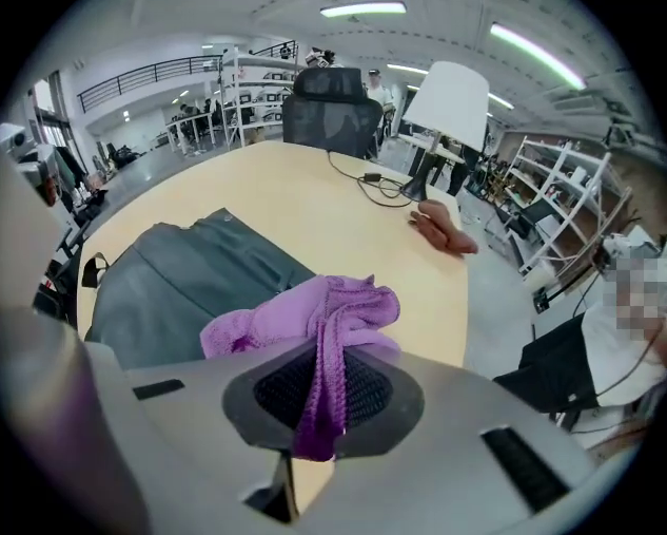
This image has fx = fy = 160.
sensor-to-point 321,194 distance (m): 0.373
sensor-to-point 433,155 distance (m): 0.343
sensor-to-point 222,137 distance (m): 2.468
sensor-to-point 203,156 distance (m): 2.169
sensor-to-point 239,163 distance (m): 0.479
